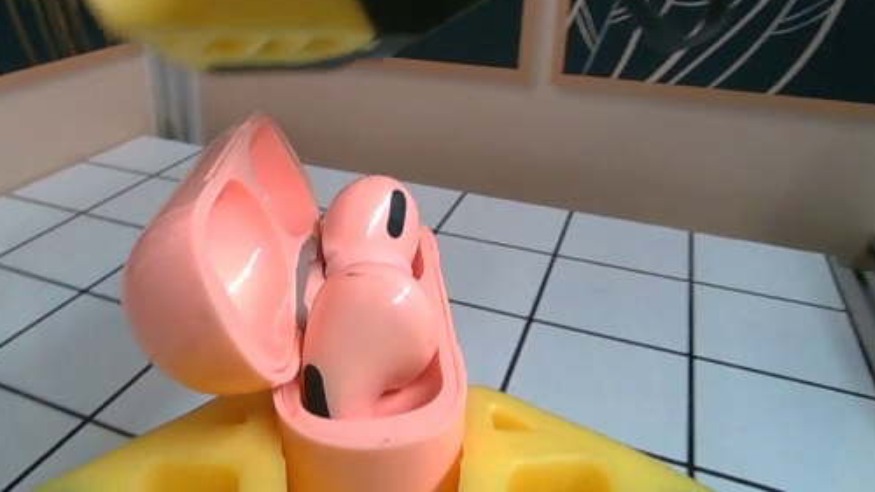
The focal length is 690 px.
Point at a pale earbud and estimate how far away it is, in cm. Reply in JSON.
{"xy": [373, 323], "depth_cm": 7.2}
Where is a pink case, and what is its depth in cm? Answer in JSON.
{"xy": [209, 284], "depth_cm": 6.5}
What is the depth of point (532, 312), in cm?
47.6
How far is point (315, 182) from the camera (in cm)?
68.9
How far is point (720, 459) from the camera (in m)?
0.349
